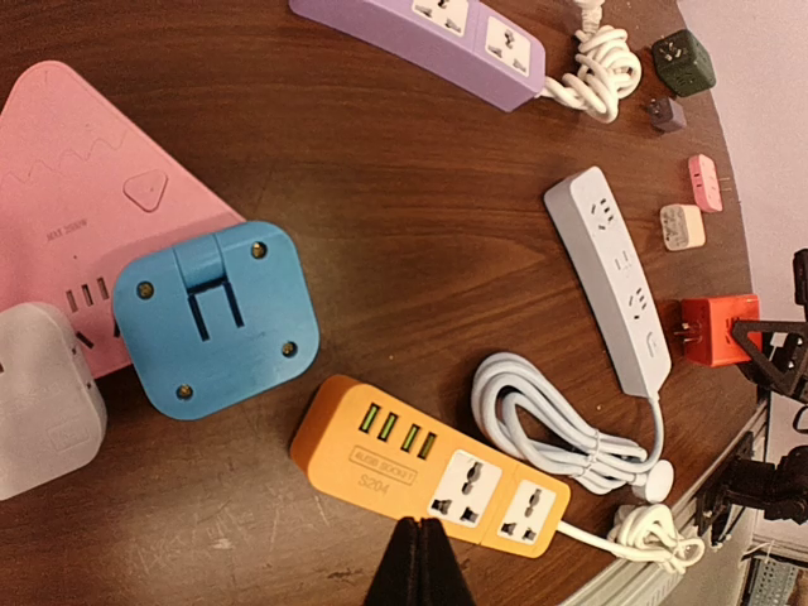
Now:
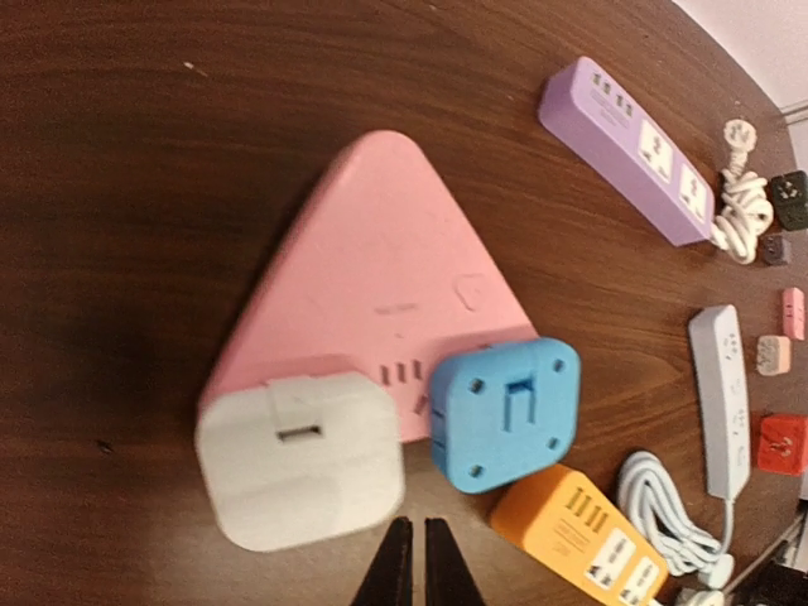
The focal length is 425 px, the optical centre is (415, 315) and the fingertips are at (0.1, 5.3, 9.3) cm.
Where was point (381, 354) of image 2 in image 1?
[61, 279]
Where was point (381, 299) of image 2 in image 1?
[50, 223]
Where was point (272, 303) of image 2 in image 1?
out of view
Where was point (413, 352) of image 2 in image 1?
[93, 270]
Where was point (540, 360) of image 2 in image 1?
[225, 246]
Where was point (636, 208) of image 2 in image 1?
[435, 74]
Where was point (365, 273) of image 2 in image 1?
[30, 202]
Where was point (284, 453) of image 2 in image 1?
out of view
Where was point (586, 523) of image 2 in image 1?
[402, 448]
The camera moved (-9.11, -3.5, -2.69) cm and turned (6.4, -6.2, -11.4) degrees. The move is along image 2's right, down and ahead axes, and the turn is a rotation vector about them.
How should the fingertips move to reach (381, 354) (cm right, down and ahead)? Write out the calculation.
Match in image 1: (61, 279)
Lens distortion: too large to triangulate
Estimated depth ≈ 15.0 cm
Right of the camera = (x - centre x) · depth / focal length = (381 - 415) · 15.0 / 425 = -1.2 cm
Down from the camera = (y - centre y) · depth / focal length = (354 - 315) · 15.0 / 425 = 1.4 cm
Offset = (right, down, depth) - fingertips = (-1.2, 1.4, 15.0) - (0.1, 5.3, 9.3) = (-1.3, -3.9, 5.7) cm
Between the fingers? no
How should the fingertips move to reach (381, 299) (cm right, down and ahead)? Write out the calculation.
Match in image 1: (50, 223)
Lens distortion: too large to triangulate
Estimated depth ≈ 14.7 cm
Right of the camera = (x - centre x) · depth / focal length = (381 - 415) · 14.7 / 425 = -1.2 cm
Down from the camera = (y - centre y) · depth / focal length = (299 - 315) · 14.7 / 425 = -0.6 cm
Offset = (right, down, depth) - fingertips = (-1.2, -0.6, 14.7) - (0.1, 5.3, 9.3) = (-1.3, -5.9, 5.4) cm
Between the fingers? no
